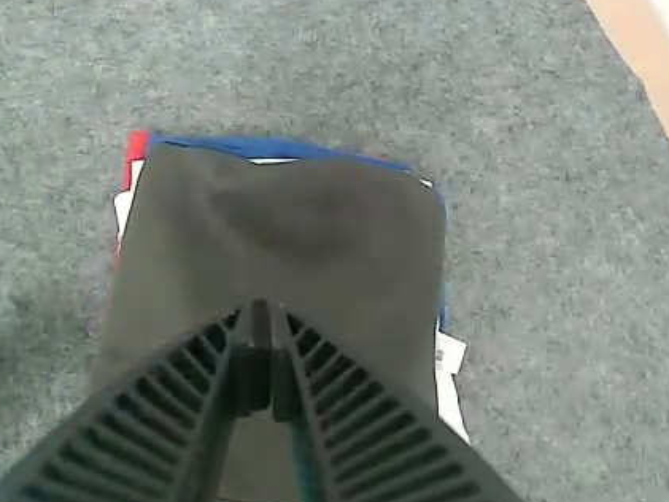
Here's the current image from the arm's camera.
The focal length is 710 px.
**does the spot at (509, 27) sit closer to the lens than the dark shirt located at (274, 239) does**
no

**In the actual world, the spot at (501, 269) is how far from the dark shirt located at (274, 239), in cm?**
~15.9cm

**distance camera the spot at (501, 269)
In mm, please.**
~413mm

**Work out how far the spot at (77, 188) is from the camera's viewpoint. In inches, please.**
~14.4in

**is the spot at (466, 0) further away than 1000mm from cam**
no

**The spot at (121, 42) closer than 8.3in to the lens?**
no

